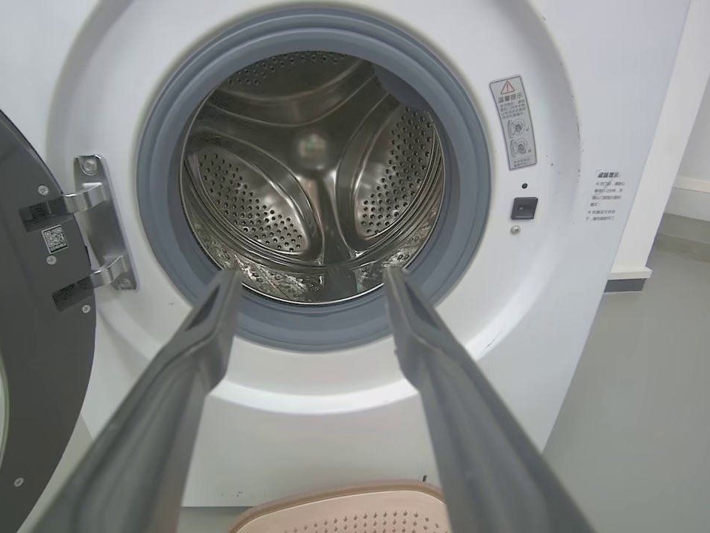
[request] From where this photo was taken, how far away is the spot at pixel <525, 29>? Roughly is fine. Write numbers in words.
[reply] twenty-eight centimetres
[request] distance from camera to the drum near <308, 163>? Roughly is fine. Write numbers in words.
[reply] seventy centimetres
[request] depth of the spot at pixel <610, 145>
Roughly is fine. Write numbers in words.
[reply] thirty-two centimetres
[request] I'd like the distance from the camera to the spot at pixel <410, 513>. Roughly is fine. Write numbers in words.
[reply] forty-six centimetres
[request] Depth comparison between the spot at pixel <347, 391> and the spot at pixel <277, 164>: which is farther?
[reply] the spot at pixel <277, 164>
[request] Need depth of the spot at pixel <669, 121> from the camera. Roughly is fine. Write numbers in words.
[reply] ninety-two centimetres
